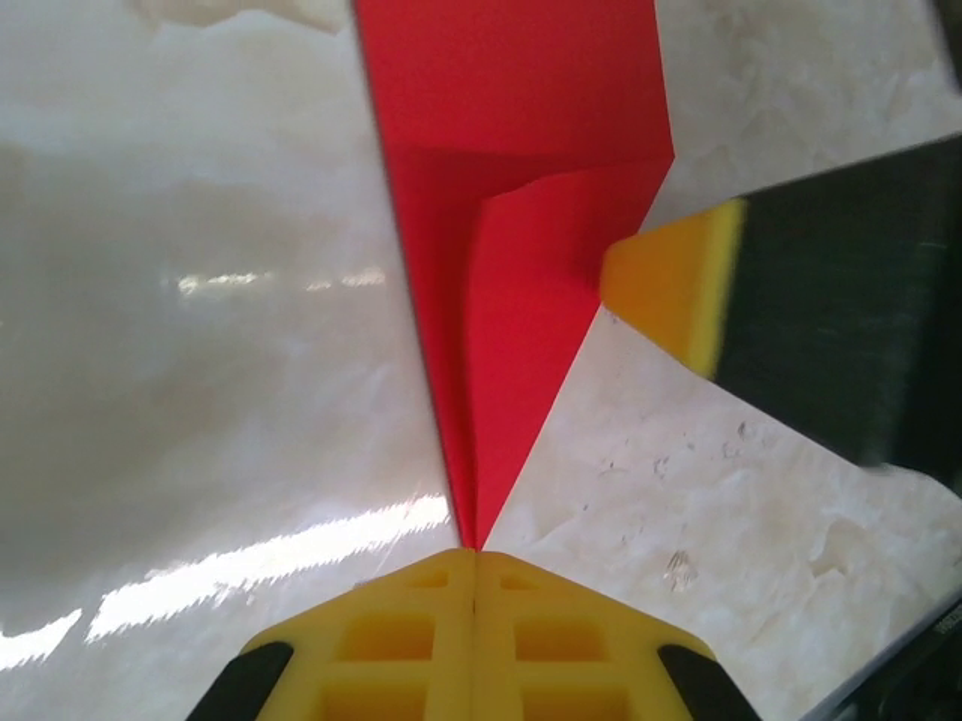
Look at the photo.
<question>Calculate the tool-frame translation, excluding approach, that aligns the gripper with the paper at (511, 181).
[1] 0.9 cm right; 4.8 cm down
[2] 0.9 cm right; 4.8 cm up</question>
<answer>2</answer>
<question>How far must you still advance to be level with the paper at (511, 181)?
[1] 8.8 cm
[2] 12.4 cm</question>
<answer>1</answer>
